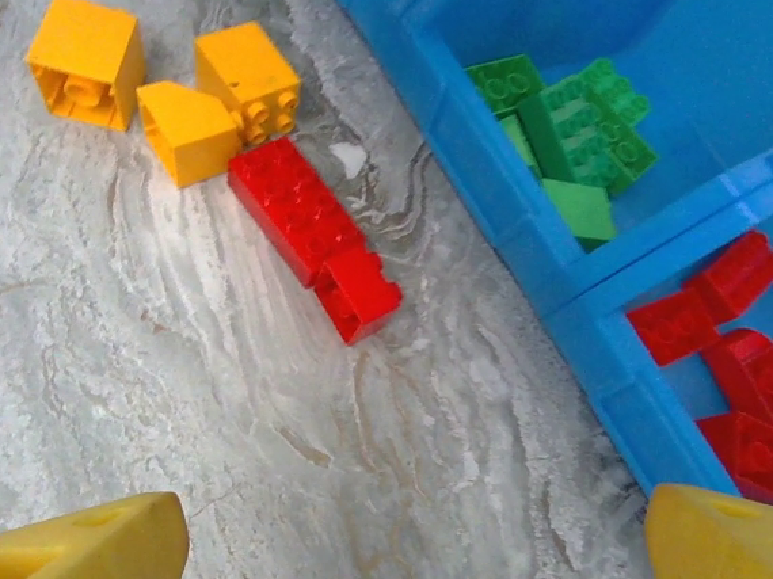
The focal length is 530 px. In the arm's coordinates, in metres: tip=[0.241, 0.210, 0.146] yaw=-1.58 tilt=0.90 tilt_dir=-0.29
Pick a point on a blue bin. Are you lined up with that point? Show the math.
Blue bin: pixel (497, 190)
Spot straight below the gripper: (307, 532)
Error right in the picture ≈ 0.069 m
Error up in the picture ≈ 0.142 m
Picture right, in the arm's axes = (cos(yaw), sin(yaw)) = (cos(-1.58), sin(-1.58)) = (-0.009, -1.000)
Picture up, in the arm's axes = (-sin(yaw), cos(yaw)) = (1.000, -0.009)
Move = error right * picture right + error up * picture up = 0.069 * (-0.009, -1.000) + 0.142 * (1.000, -0.009) = (0.141, -0.070) m
Goal = tip + move = (0.241, 0.210) + (0.141, -0.070) = (0.382, 0.140) m
Distance to move = sqrt(0.141^2 + (-0.070)^2) = 0.157 m
Lined up (within 0.02 m)? 0.157 >= 0.02, so no
